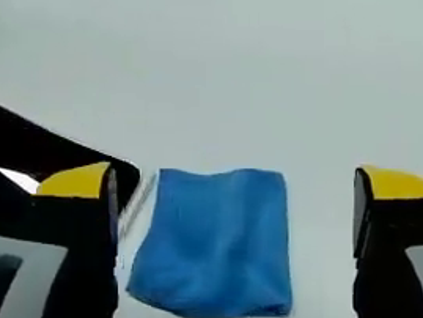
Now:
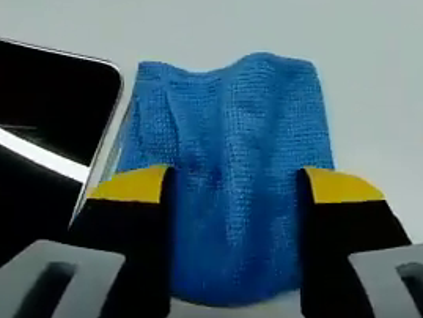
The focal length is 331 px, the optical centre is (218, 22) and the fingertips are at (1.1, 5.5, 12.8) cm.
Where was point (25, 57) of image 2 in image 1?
[71, 148]
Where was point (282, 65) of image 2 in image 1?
[261, 177]
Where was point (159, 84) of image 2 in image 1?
[173, 184]
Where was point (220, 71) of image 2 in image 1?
[218, 176]
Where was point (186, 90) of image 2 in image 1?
[191, 189]
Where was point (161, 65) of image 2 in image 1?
[175, 171]
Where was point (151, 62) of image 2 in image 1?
[169, 169]
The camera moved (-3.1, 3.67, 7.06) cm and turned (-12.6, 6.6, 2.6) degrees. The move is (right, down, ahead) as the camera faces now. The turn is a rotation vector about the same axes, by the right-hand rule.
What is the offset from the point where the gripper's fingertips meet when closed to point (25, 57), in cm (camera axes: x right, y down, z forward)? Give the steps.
Match in image 1: (71, 148)
Lens distortion: too large to triangulate
Estimated depth ~ 16.9 cm
Right of the camera ~ -11.3 cm
Down from the camera ~ 2.0 cm
Offset = (right, down, depth) - fingertips = (-11.3, 2.0, 16.9) - (1.1, 5.5, 12.8) = (-12.4, -3.5, 4.1) cm
Between the fingers? no
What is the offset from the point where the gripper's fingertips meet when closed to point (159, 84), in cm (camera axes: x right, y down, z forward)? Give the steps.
Match in image 1: (173, 184)
Lens distortion: too large to triangulate
Estimated depth ~ 14.0 cm
Right of the camera = (x - centre x) * depth / focal length = (159 - 218) * 14.0 / 331 = -2.5 cm
Down from the camera = (y - centre y) * depth / focal length = (84 - 22) * 14.0 / 331 = 2.6 cm
Offset = (right, down, depth) - fingertips = (-2.5, 2.6, 14.0) - (1.1, 5.5, 12.8) = (-3.6, -2.9, 1.2) cm
Between the fingers? no
